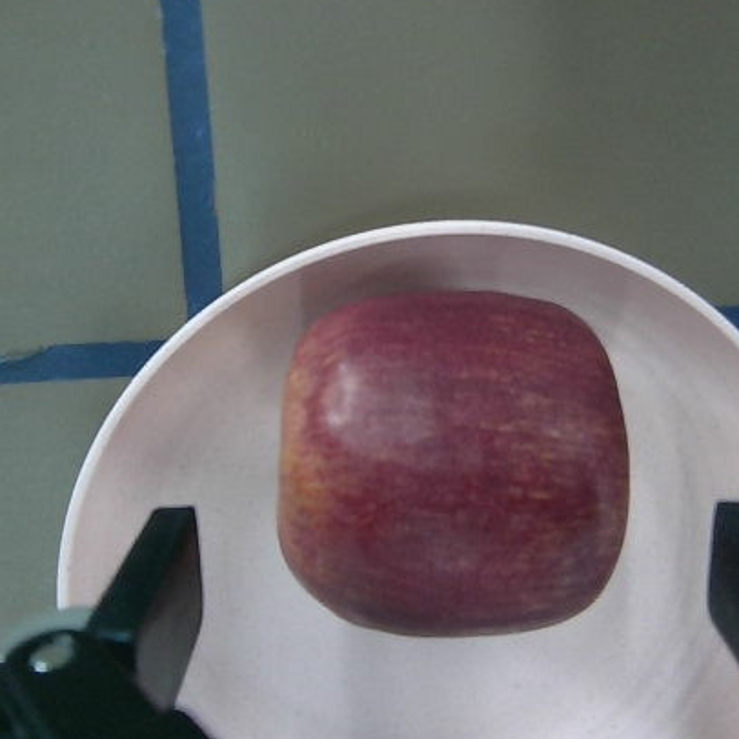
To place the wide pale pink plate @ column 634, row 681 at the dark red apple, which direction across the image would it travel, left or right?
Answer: Left.
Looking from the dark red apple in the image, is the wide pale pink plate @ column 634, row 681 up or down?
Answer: Down.
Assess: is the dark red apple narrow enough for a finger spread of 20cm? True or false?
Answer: True.
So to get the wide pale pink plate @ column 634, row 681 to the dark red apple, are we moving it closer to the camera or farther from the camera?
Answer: Closer.
